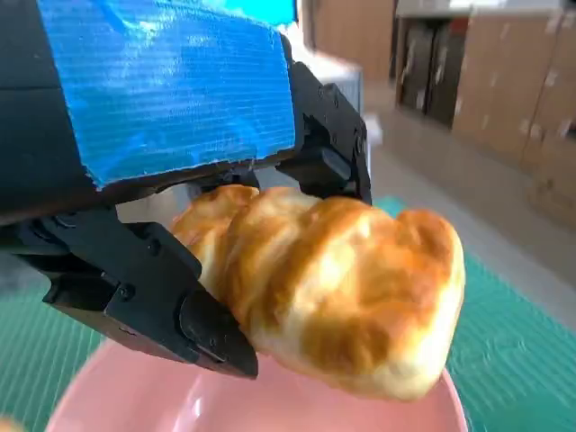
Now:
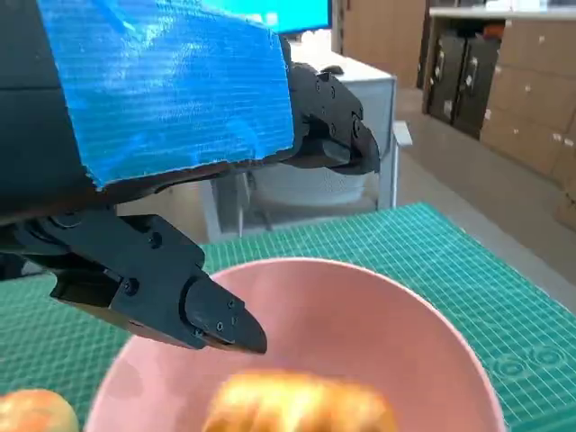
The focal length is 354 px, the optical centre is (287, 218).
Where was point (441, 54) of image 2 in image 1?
[410, 48]
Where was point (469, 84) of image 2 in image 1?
[439, 76]
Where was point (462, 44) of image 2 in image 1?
[430, 38]
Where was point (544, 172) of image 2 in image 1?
[512, 161]
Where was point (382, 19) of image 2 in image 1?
[352, 14]
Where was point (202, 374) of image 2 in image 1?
[168, 386]
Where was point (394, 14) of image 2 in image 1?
[364, 9]
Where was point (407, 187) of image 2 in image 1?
[382, 180]
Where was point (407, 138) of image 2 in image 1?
[378, 129]
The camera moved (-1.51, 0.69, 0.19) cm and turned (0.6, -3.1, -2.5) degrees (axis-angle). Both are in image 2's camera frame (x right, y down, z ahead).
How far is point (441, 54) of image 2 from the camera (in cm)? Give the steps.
Match in image 1: (410, 48)
Lens distortion: small
Without the rotation = (410, 48) rotated by (-0.6, 3.1, 2.5) degrees = (439, 55)
Disparity in x = 439 − 441 = -2 px, too small to triangulate
Estimated depth ≈ 286.3 cm
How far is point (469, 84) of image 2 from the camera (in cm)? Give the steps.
Match in image 1: (439, 76)
Lens distortion: small
Without the rotation = (439, 76) rotated by (-0.6, 3.1, 2.5) degrees = (468, 84)
Disparity in x = 468 − 469 = -1 px, too small to triangulate
Estimated depth ≈ 260.4 cm
